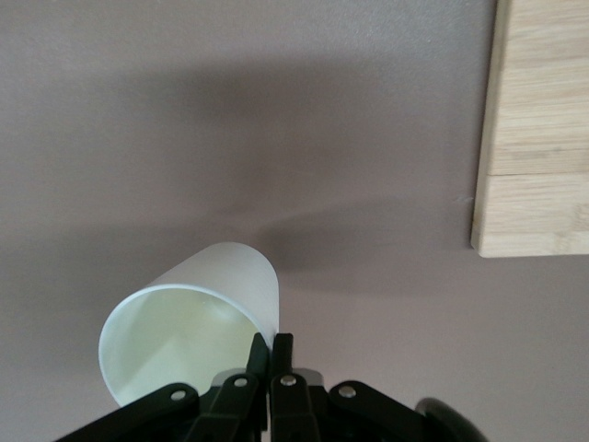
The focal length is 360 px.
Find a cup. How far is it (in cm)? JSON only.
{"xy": [185, 329], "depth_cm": 20.4}
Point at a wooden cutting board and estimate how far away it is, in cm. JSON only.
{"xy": [532, 188], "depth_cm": 20.0}
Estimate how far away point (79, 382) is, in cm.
31.5
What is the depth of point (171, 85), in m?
0.205
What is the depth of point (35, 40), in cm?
20.0
